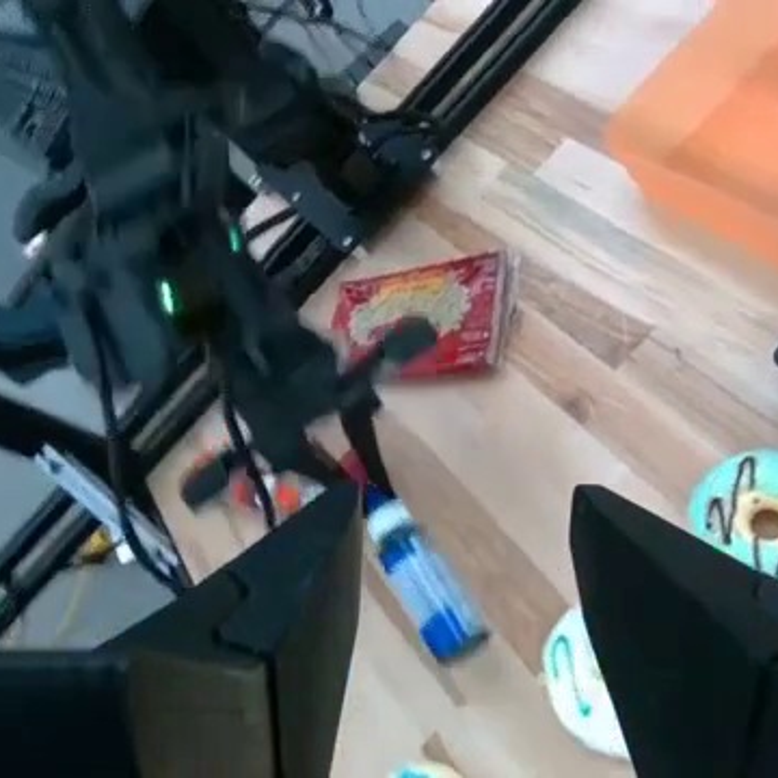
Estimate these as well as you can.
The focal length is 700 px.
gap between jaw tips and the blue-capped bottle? 349mm
